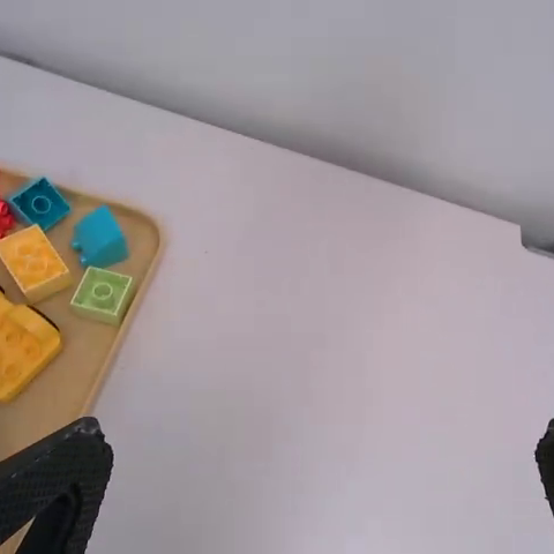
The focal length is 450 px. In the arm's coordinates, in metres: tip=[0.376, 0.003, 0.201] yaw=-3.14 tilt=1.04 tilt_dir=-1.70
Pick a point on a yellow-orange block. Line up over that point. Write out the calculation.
Yellow-orange block: at (34, 263)
Going straight down, the gripper lands at: (240, 527)
Gap right in the picture ≈ -0.162 m
Gap up in the picture ≈ 0.158 m
Picture right, in the arm's axes = (cos(yaw), sin(yaw)) = (cos(-3.14), sin(-3.14)) = (-1.000, -0.002)
Picture up, in the arm's axes = (-sin(yaw), cos(yaw)) = (0.002, -1.000)
Move = gap right × picture right + gap up × picture up = -0.162 × (-1.000, -0.002) + 0.158 × (0.002, -1.000) = (0.162, -0.158) m
New position = tip + move = (0.376, 0.003) + (0.162, -0.158) = (0.538, -0.155) m
Distance to move = √(0.162² + (-0.158)²) = 0.226 m
Already lined up (within 0.02 m)? 0.226 ≥ 0.02, so no
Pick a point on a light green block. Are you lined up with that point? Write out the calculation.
Light green block: at (103, 294)
Going straight down, the gripper lands at: (240, 527)
Gap right in the picture ≈ -0.114 m
Gap up in the picture ≈ 0.144 m
Picture right, in the arm's axes = (cos(yaw), sin(yaw)) = (cos(-3.14), sin(-3.14)) = (-1.000, -0.002)
Picture up, in the arm's axes = (-sin(yaw), cos(yaw)) = (0.002, -1.000)
Move = gap right × picture right + gap up × picture up = -0.114 × (-1.000, -0.002) + 0.144 × (0.002, -1.000) = (0.114, -0.144) m
New position = tip + move = (0.376, 0.003) + (0.114, -0.144) = (0.490, -0.141) m
Distance to move = √(0.114² + (-0.144)²) = 0.184 m
Lined up (within 0.02 m)? 0.184 ≥ 0.02, so no
